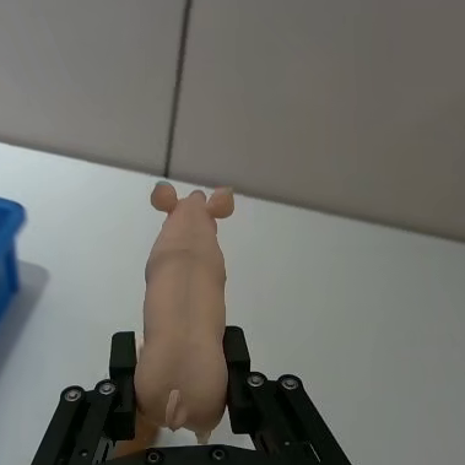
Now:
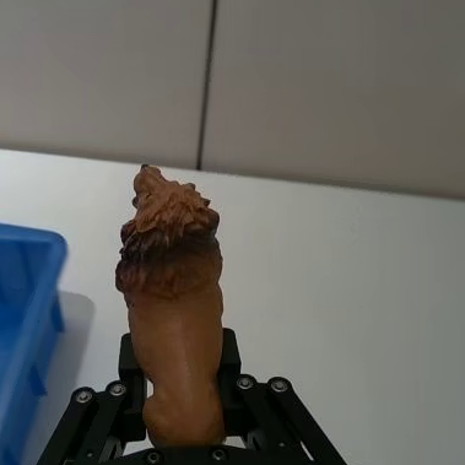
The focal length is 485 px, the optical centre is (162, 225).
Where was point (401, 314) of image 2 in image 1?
[319, 311]
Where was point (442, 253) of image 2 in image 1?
[368, 265]
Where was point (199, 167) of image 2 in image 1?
[166, 174]
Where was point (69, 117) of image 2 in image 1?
[54, 118]
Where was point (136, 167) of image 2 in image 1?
[109, 168]
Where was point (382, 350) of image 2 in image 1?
[295, 338]
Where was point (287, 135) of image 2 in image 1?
[244, 151]
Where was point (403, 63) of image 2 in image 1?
[342, 94]
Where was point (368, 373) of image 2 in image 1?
[279, 355]
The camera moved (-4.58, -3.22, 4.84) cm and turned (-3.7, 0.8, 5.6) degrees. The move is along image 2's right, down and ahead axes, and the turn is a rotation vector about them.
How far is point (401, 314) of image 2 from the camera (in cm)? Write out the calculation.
In image 1: (319, 311)
Lens distortion: small
Without the rotation = (319, 311) rotated by (3.7, -0.8, -5.6) degrees = (316, 264)
Disparity in x = 316 - 401 = -85 px
Pixels from centre = 316 - 162 = 154 px
Depth = (focal length * move right - pixels from centre * move ahead) / disparity = (485 * (-4.58) - 154 * 4.84) / (-85) = (-2221.3 - 745.36) / (-85) = -2966.66 / (-85) = 34.9 cm
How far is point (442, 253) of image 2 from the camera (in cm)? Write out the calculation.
In image 1: (368, 265)
Lens distortion: small
Without the rotation = (368, 265) rotated by (3.7, -0.8, -5.6) degrees = (361, 214)
Disparity in x = 361 - 442 = -81 px
Pixels from centre = 361 - 162 = 199 px
Depth = (focal length * move right - pixels from centre * move ahead) / disparity = (485 * (-4.58) - 199 * 4.84) / (-81) = (-2221.3 - 963.16) / (-81) = -3184.46 / (-81) = 39.3 cm
